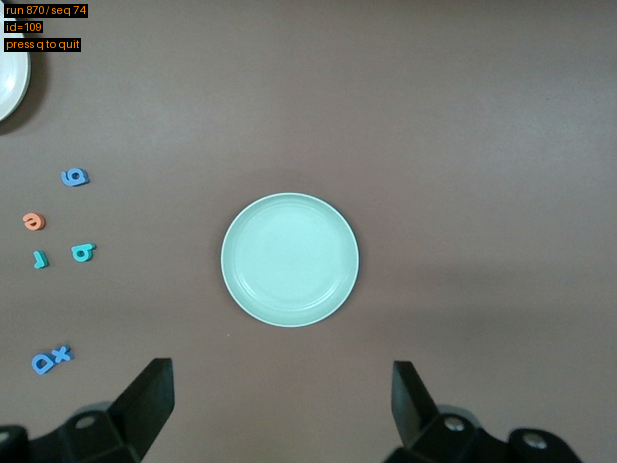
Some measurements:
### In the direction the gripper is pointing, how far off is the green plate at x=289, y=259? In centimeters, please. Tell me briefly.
39.6 centimetres or so.

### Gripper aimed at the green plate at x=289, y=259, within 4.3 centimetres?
yes

